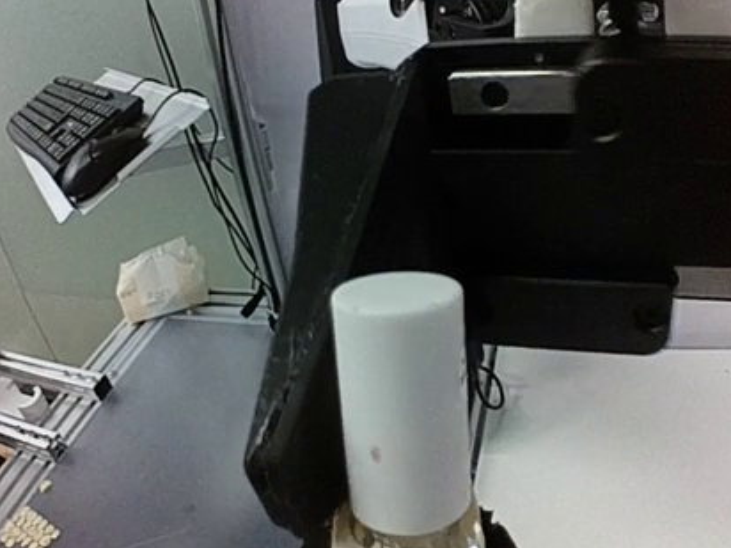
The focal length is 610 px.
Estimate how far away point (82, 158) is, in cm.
55.7
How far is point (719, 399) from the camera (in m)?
0.644
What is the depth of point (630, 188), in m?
0.117
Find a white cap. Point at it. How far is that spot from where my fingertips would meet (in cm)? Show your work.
Where the fingertips would meet: pixel (424, 544), depth ≈ 9.4 cm
White cap: pixel (398, 321), depth ≈ 6.8 cm
Forward = object depth - fingertip depth = 6.8 - 9.4 = -2.6 cm
Right of the fingertips ≈ -0.4 cm
Down from the fingertips ≈ -4.2 cm
Total distance = √(forward² + right² + down²) = √((-2.6)² + (-0.4)² + (-4.2)²) = 5.0 cm
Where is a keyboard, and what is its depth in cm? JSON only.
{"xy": [75, 112], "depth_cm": 71.2}
